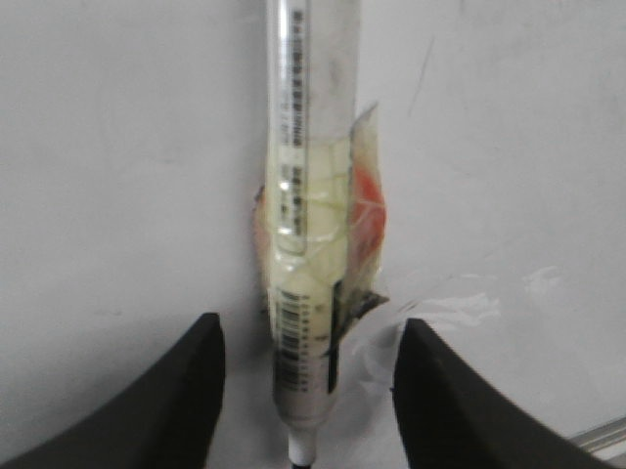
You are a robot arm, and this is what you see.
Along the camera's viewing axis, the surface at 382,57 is 10.0 centimetres out.
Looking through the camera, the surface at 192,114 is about 9.7 centimetres away.
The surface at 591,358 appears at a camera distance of 14.3 centimetres.
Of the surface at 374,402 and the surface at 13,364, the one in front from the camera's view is the surface at 13,364.
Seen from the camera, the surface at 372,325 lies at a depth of 12.4 centimetres.
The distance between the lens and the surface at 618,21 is 10.6 centimetres.
